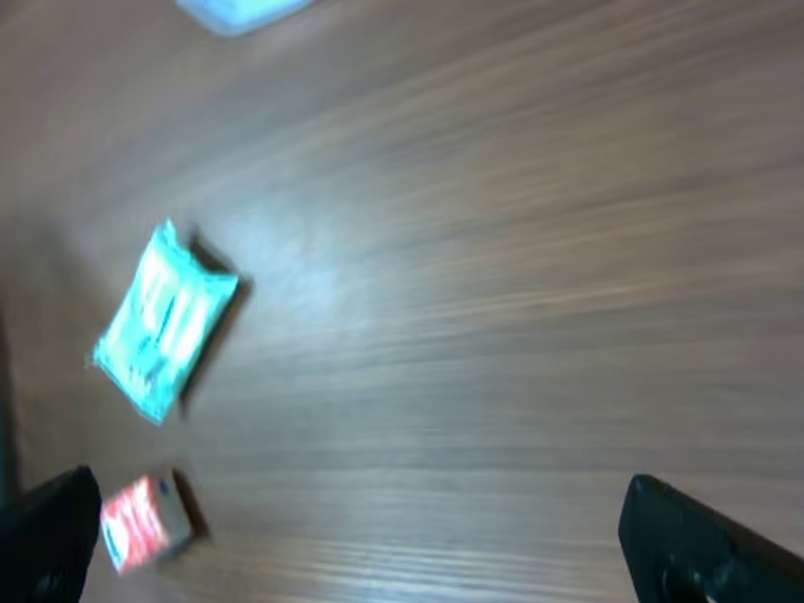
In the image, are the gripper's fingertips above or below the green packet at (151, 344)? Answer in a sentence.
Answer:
In the image, the gripper's fingertips are below the green packet at (151, 344).
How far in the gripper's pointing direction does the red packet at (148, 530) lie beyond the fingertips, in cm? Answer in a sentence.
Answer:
Along where the gripper points, the separation between its tips and the red packet at (148, 530) is 22.4 cm.
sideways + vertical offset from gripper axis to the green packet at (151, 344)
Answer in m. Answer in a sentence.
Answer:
To line the gripper up with the green packet at (151, 344) in its own frame, it should move 0.157 m to the left and 0.127 m down.
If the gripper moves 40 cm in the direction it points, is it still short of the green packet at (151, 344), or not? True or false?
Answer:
false
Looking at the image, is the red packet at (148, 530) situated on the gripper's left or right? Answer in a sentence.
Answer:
Relative to my fingers, the red packet at (148, 530) is on my left.
